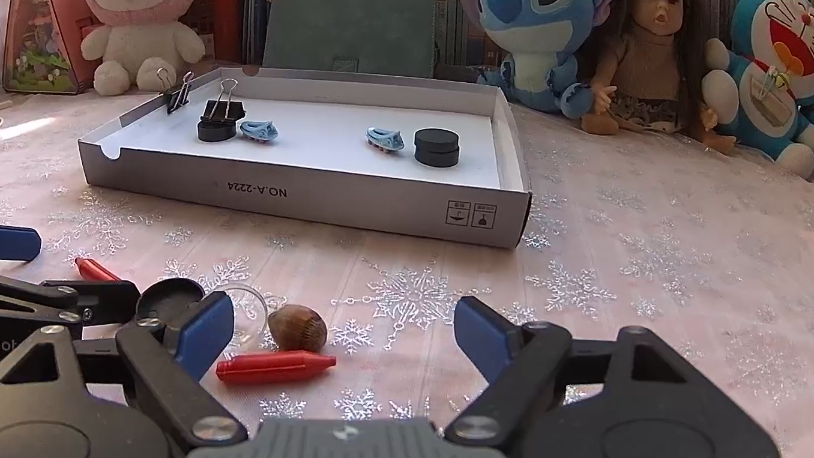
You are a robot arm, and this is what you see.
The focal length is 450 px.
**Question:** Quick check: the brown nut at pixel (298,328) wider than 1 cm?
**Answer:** yes

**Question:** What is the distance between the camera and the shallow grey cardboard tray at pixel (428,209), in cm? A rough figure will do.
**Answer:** about 23 cm

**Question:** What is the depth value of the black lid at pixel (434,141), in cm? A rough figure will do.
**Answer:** about 31 cm

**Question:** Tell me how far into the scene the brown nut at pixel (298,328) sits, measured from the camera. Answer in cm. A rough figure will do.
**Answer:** about 16 cm

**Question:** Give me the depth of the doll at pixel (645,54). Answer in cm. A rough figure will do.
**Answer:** about 41 cm

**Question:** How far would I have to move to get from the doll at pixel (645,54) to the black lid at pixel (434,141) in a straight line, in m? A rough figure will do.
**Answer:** about 0.31 m

